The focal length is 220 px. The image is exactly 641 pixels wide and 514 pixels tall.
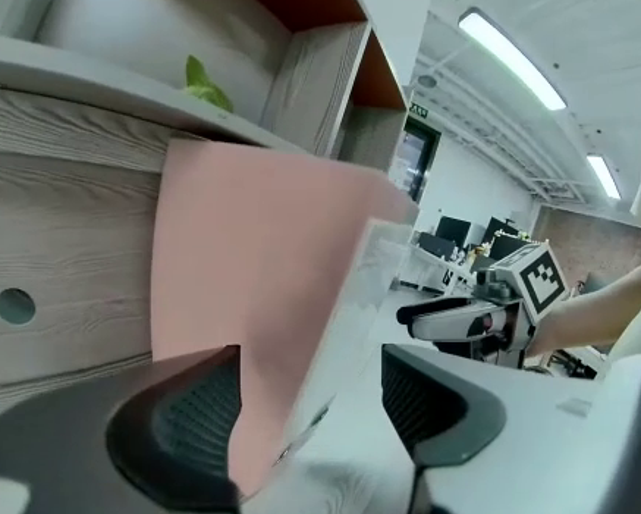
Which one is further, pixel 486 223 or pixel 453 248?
pixel 486 223

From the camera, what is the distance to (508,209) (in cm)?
369.1

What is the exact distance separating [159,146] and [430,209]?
399.2cm

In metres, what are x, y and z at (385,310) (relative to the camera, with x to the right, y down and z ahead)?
(0.813, 0.679, 2.723)

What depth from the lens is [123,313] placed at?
0.237 meters

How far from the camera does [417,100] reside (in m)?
2.590

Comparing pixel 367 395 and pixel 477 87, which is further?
pixel 477 87

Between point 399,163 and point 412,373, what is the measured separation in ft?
12.453

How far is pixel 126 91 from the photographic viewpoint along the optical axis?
77mm

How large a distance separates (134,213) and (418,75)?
294.7 cm

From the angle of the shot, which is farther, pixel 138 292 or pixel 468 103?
pixel 468 103

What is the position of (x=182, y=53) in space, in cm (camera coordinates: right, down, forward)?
(-15.2, -22.5, 16.3)

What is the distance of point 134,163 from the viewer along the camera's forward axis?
0.583ft

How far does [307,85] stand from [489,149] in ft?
13.910

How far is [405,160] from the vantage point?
129.86 inches

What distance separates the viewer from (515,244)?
1871 millimetres

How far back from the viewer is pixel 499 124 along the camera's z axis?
2.179 m

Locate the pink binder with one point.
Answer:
(255, 285)
